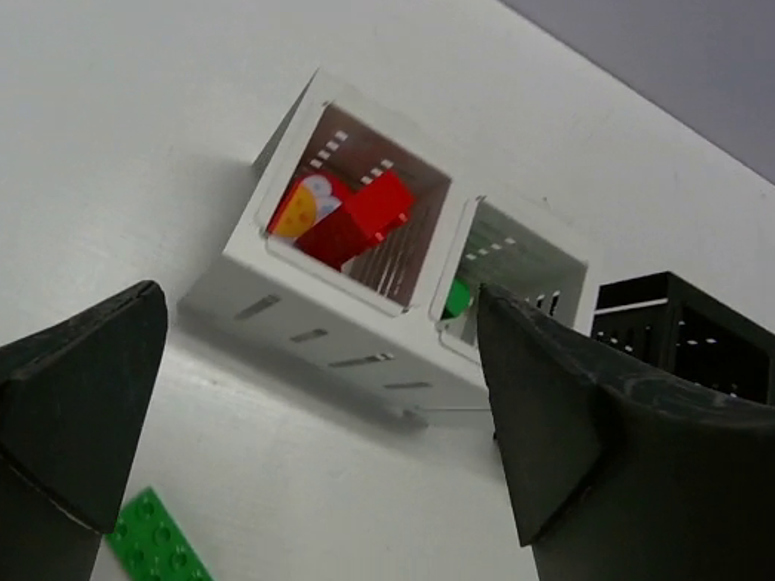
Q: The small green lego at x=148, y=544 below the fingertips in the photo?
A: yes
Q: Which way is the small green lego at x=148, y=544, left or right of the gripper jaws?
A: left
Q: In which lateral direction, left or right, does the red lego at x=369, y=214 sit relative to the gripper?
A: right
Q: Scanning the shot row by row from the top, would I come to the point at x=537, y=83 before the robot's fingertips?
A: yes
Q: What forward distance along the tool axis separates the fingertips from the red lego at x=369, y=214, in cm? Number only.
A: 8.5
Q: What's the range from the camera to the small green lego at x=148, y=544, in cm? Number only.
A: 30.6
